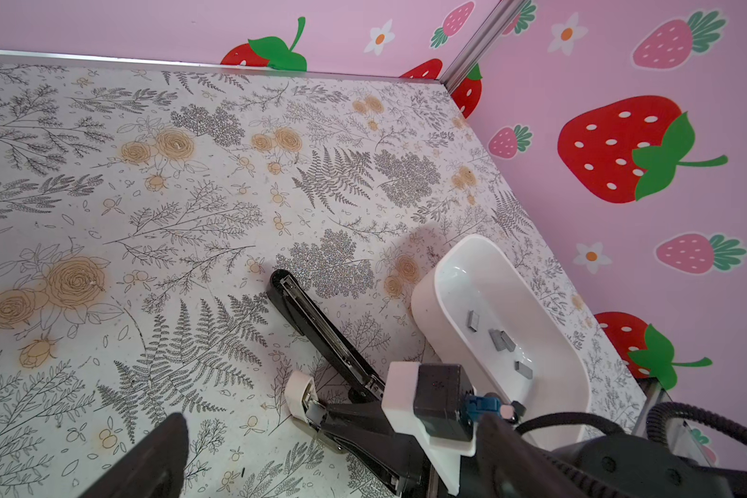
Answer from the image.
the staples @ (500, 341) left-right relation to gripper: right
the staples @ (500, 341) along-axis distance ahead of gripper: 28.7 centimetres
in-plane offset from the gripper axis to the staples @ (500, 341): 24.4 centimetres right, 23.0 centimetres down
